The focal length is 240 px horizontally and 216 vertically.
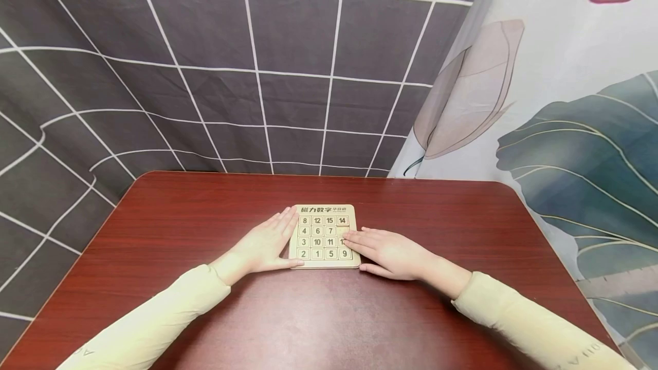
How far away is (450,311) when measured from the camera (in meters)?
0.449

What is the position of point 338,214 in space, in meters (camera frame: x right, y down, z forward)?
(0.031, 0.077, 0.561)

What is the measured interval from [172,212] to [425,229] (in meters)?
0.573

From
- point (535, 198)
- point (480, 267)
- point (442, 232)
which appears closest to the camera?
point (480, 267)

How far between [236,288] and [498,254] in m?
0.536

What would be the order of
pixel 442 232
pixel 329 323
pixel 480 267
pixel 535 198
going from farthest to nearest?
pixel 535 198 > pixel 442 232 > pixel 480 267 > pixel 329 323

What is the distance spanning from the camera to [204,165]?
2.082ft

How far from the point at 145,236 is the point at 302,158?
386 mm

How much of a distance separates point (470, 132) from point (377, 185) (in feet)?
0.834

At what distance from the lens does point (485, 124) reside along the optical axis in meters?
0.495

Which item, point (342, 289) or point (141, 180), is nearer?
point (342, 289)

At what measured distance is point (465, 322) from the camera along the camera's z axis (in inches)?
17.18

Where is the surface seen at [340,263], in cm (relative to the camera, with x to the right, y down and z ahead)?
(2.9, 17.4, 48.2)

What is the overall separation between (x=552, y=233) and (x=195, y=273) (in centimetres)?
74.1

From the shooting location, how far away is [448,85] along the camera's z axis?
47.5 cm

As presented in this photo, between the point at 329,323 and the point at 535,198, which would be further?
the point at 535,198

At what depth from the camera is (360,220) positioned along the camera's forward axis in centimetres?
55.9

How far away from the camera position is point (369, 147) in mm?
555

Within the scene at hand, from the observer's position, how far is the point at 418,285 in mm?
480

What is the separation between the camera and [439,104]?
0.507 m

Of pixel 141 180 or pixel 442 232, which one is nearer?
pixel 442 232

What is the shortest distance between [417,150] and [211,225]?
52.4 cm

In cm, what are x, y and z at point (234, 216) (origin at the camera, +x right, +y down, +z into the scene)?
(-21.0, 8.2, 55.6)
